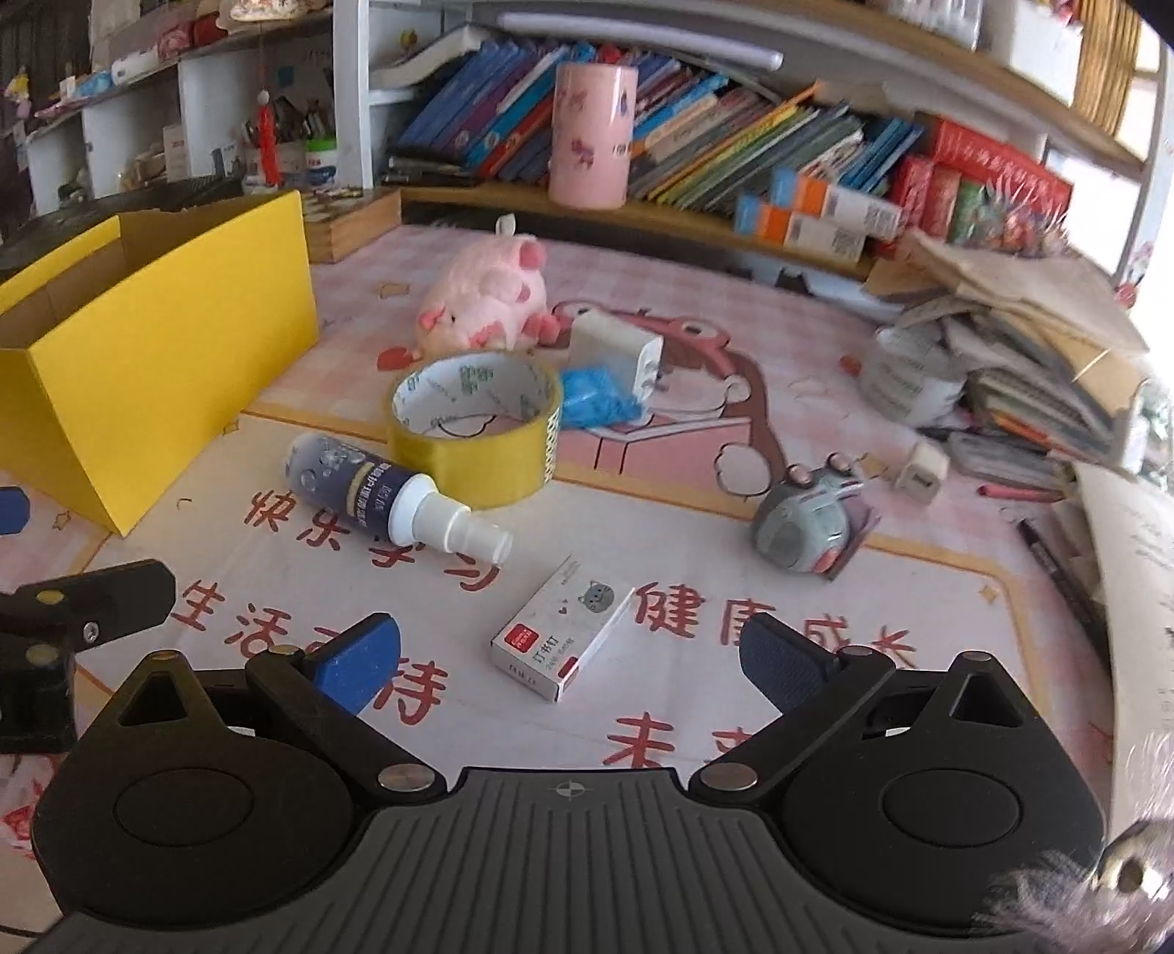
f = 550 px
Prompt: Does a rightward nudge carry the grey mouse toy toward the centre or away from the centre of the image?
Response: away from the centre

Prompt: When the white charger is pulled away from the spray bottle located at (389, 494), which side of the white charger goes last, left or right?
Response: left

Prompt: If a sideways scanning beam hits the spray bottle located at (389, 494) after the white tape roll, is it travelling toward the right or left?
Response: left

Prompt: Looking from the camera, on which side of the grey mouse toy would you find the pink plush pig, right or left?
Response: left

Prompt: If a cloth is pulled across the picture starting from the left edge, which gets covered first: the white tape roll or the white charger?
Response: the white charger

